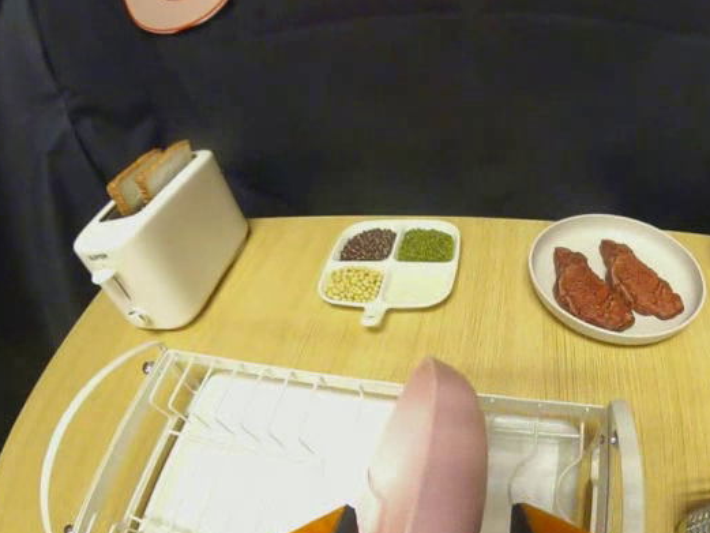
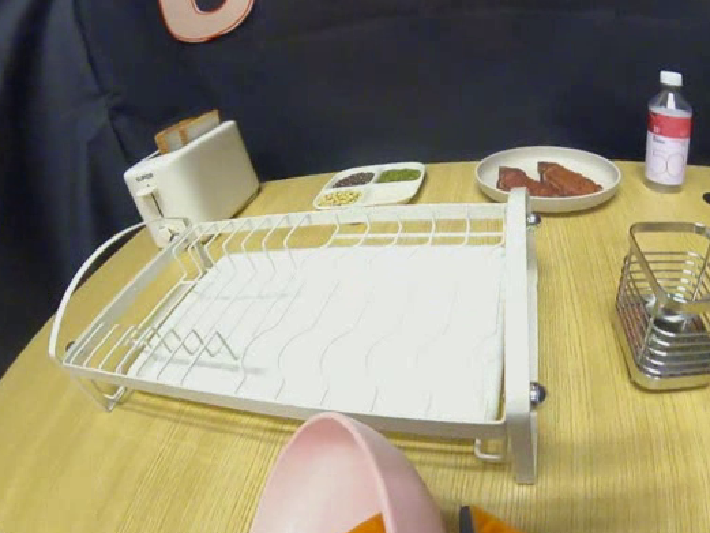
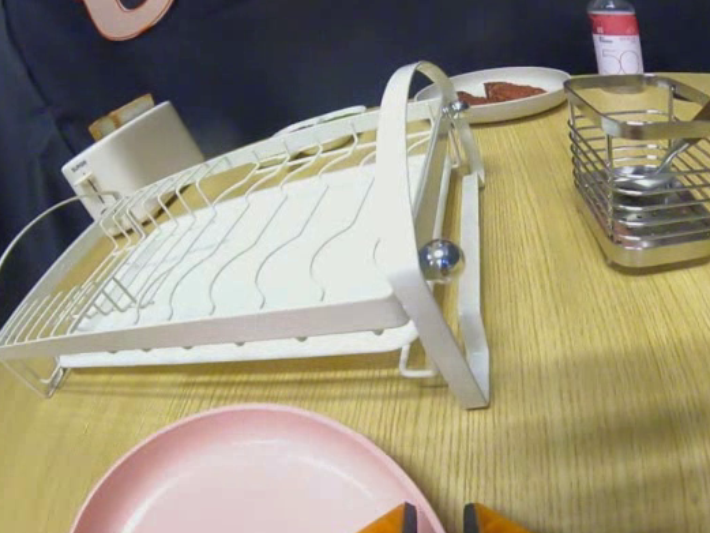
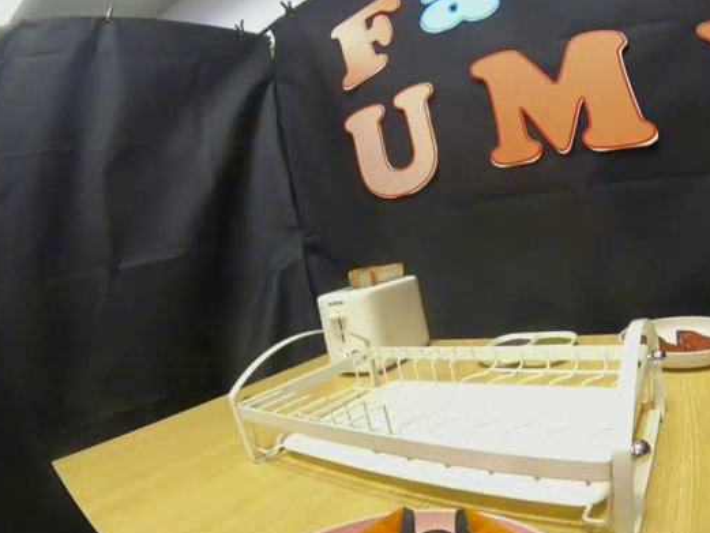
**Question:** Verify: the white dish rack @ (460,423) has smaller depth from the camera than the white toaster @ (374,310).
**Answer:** yes

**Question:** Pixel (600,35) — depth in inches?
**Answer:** about 27.0 inches

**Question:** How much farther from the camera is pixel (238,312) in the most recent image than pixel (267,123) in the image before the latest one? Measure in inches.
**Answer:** 13.6 inches

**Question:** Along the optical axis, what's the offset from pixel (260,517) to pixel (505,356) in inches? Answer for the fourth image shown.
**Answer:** about 6.5 inches

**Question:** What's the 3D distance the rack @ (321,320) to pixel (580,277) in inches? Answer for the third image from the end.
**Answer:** about 9.5 inches

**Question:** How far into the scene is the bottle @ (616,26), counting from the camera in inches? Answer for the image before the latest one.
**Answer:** about 14.7 inches

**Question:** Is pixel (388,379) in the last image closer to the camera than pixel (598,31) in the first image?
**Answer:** no

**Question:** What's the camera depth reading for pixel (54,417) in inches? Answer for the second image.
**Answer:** about 15.3 inches

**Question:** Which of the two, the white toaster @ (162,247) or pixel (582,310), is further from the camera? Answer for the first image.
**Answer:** the white toaster @ (162,247)

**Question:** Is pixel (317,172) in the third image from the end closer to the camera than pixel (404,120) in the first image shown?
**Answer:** no

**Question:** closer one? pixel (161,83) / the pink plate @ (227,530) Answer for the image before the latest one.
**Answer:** the pink plate @ (227,530)

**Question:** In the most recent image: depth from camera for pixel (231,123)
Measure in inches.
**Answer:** about 49.9 inches

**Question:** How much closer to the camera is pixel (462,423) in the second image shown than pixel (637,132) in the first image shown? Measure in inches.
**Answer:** 10.8 inches

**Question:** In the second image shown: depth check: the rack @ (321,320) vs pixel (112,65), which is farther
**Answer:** pixel (112,65)

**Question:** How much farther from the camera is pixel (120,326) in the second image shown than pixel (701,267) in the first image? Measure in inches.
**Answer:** 3.3 inches

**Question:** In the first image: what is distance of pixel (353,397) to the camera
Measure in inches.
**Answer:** about 14.4 inches

